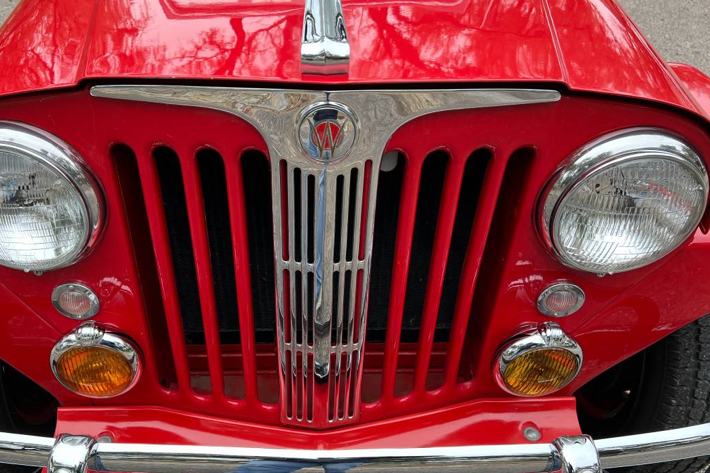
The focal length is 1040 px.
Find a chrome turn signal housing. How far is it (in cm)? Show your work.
Pixel: (95, 362)
Opposite edges: (51, 352), (140, 372)
Size in pixels = √((140 - 51)² + (372 - 352)²) = 91 px
Real size ≈ 10.4 cm
Depth = focal length × real size / size in pixels = 1040 × 10.4 / 91 = 118.9 cm
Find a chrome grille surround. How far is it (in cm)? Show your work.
Pixel: (289, 159)
Opposite edges: (316, 423), (329, 94)
Size in pixels = √((329 - 316)² + (423 - 94)²) = 329 px
Real size ≈ 32.8 cm
Depth = focal length × real size / size in pixels = 1040 × 32.8 / 329 = 103.7 cm
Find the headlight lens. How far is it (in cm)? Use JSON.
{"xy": [18, 196], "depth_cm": 103.1}
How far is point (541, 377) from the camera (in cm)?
121.0
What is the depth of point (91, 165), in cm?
104.2
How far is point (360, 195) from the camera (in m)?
1.02
